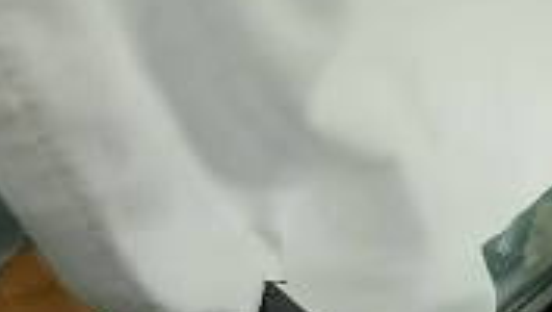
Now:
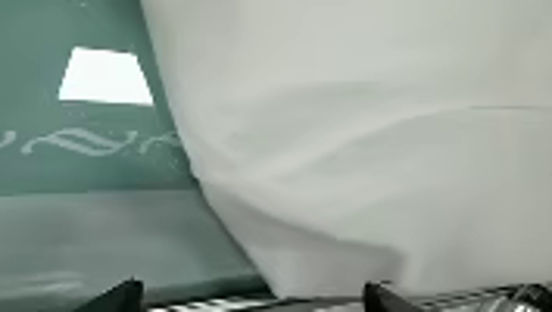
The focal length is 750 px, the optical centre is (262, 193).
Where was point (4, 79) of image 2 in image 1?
out of view
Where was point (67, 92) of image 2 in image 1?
out of view
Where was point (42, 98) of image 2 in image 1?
out of view
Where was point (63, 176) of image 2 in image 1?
out of view
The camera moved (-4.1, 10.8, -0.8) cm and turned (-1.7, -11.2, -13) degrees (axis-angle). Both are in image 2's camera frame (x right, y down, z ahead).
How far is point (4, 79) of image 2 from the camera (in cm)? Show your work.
Match in image 1: out of view, so can't triangulate
Depth by eye: about 18.2 cm
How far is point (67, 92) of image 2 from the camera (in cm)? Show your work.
Match in image 1: out of view, so can't triangulate
Depth by eye: about 19.3 cm
